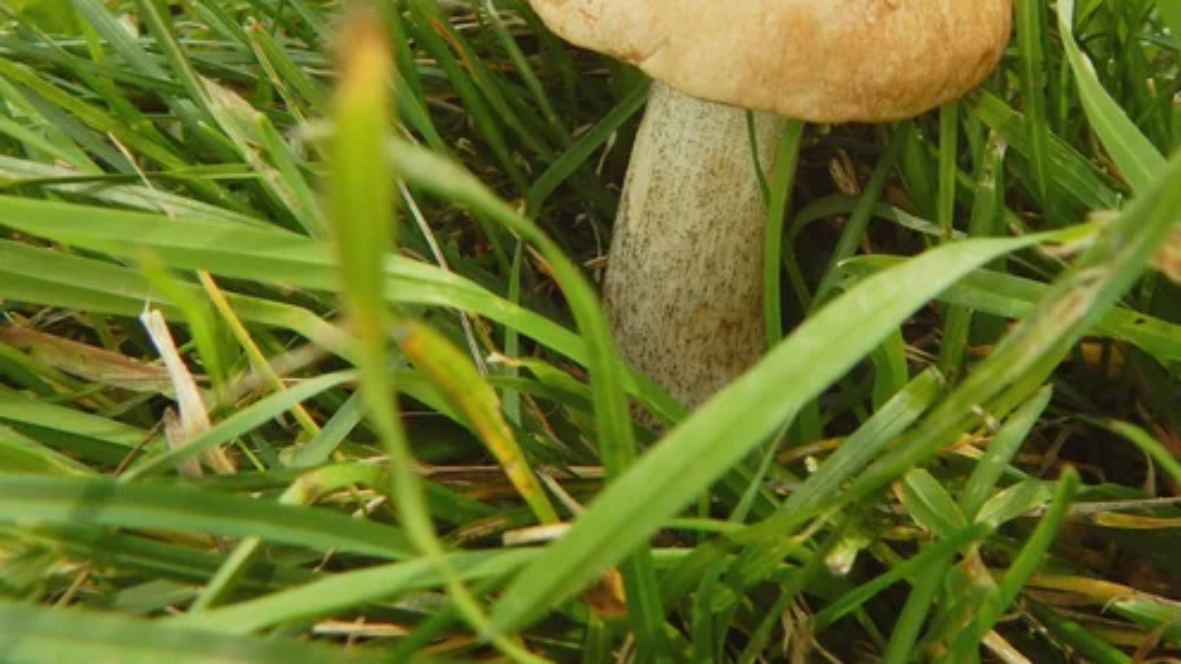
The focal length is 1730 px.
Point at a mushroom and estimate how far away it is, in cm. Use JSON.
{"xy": [748, 20], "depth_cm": 23.6}
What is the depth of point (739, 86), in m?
0.238
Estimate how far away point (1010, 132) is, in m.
0.271
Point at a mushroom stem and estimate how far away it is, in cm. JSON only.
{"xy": [691, 243], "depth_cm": 29.3}
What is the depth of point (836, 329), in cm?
20.0
